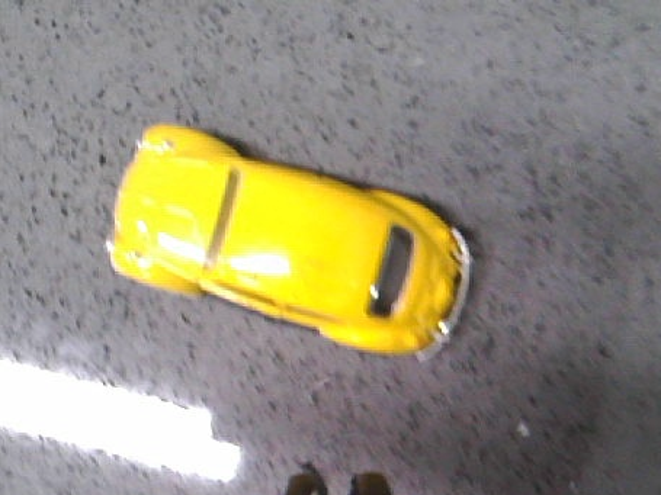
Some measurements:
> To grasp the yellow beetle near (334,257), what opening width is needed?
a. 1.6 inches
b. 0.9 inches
a
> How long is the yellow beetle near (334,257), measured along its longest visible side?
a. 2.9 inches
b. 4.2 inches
b
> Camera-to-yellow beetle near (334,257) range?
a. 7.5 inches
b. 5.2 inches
a
